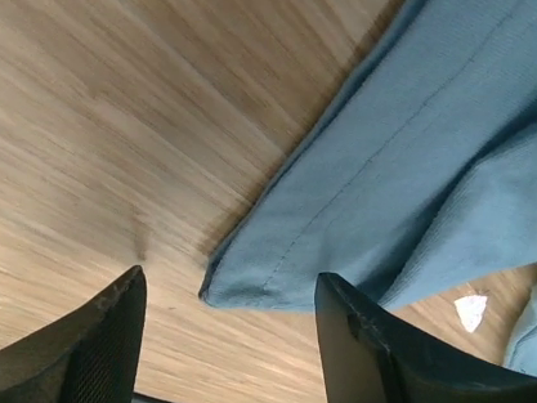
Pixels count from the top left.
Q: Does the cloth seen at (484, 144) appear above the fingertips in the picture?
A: Yes
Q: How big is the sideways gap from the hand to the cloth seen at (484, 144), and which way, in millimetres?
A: Right 62 millimetres
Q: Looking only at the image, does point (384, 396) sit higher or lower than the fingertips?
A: Lower
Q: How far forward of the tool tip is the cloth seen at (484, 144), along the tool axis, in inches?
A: 0.4 inches
